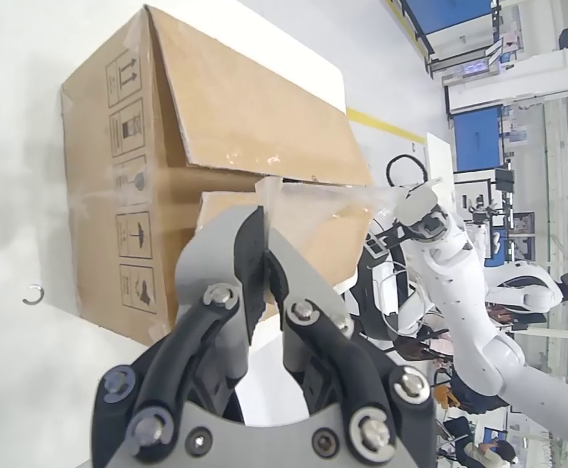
<question>From where the camera is, is the spot at 112,423 the more distant one compared to the spot at 315,66? (Y/N)</question>
<answer>N</answer>
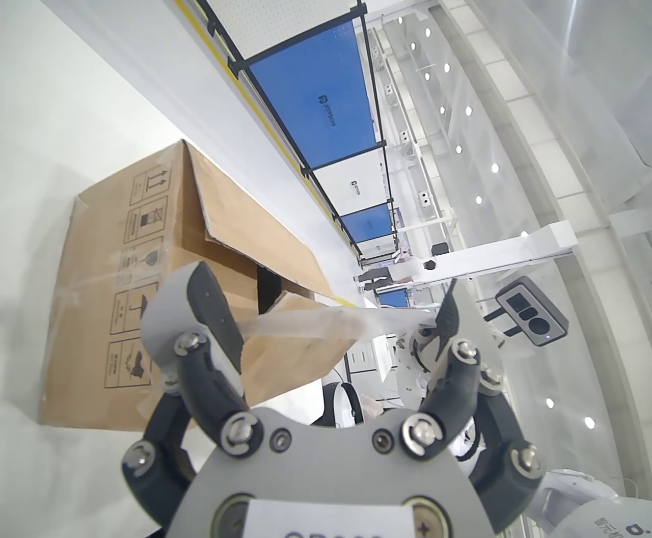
<question>From where the camera is, is the spot at 276,122 the more distant one compared to the spot at 566,211? (Y/N)</question>
<answer>N</answer>
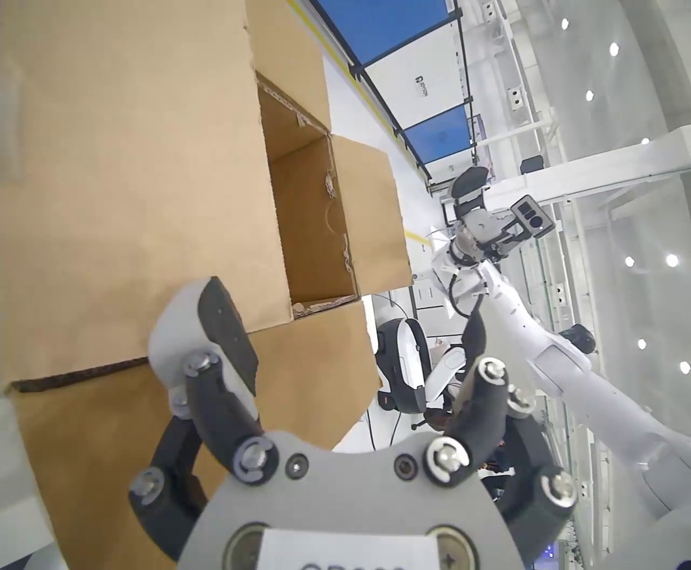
<question>From where the camera is, is the spot at 383,296 the more distant one compared to the spot at 547,96? (Y/N)</question>
<answer>N</answer>
